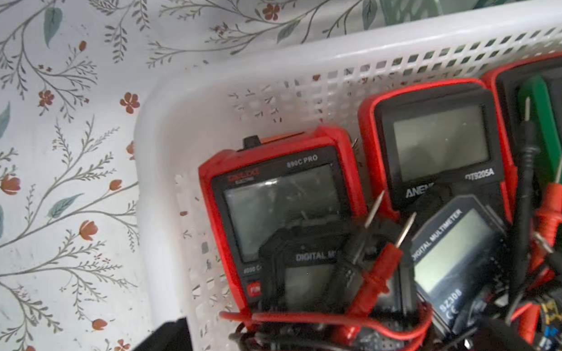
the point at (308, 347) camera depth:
12 cm
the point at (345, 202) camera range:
15 cm
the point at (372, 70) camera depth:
18 cm
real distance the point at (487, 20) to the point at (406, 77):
6 cm
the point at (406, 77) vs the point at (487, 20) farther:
the point at (406, 77)
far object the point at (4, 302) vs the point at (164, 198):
the point at (4, 302)
